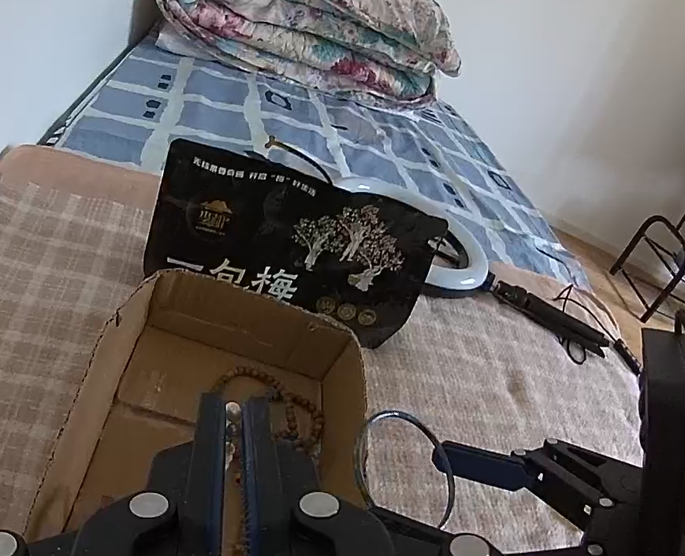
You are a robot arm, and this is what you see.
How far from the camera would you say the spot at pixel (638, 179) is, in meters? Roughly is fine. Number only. 2.03
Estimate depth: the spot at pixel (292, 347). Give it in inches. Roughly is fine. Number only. 15
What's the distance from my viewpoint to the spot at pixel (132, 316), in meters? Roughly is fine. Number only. 0.32
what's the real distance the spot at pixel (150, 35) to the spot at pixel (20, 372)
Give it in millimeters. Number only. 1024
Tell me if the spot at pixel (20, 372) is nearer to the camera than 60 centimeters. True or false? true
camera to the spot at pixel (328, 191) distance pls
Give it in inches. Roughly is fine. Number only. 15
